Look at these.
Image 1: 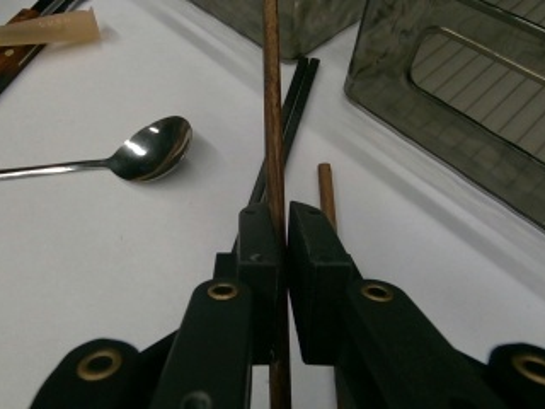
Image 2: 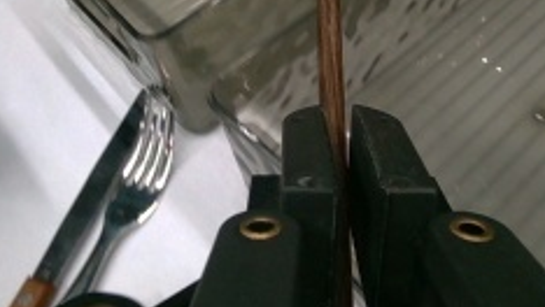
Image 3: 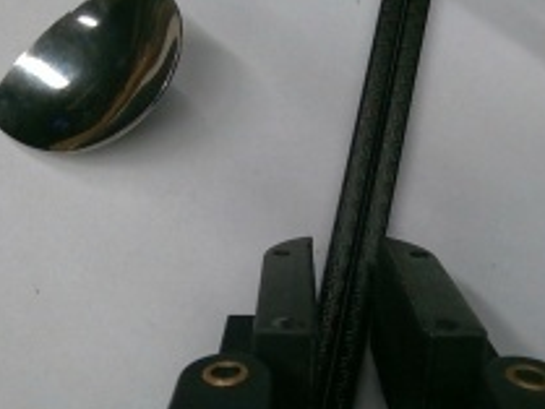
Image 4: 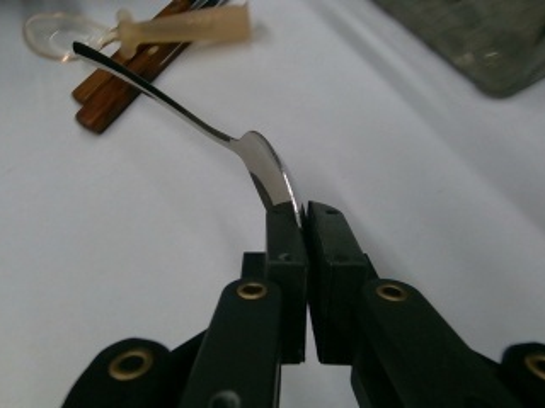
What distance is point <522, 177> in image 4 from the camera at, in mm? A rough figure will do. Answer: 150 millimeters.
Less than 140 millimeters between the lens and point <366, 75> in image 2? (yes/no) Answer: No.
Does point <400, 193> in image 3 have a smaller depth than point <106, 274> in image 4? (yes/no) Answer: Yes.
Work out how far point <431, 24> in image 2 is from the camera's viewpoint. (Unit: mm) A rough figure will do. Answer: 275 millimeters.
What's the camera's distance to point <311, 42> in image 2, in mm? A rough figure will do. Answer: 206 millimeters.
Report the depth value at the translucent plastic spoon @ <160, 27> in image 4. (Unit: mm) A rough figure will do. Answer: 210 millimeters.
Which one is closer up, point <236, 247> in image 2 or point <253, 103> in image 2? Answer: Point <236, 247> in image 2.
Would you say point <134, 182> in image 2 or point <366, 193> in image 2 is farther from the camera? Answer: Point <134, 182> in image 2.
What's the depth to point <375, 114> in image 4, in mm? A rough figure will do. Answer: 177 millimeters.
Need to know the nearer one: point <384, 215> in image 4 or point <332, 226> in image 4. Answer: Point <332, 226> in image 4.
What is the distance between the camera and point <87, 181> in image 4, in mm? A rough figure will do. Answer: 189 millimeters.
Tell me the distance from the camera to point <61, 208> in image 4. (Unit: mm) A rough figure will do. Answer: 183 millimeters.
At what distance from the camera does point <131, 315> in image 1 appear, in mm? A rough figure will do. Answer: 153 millimeters.
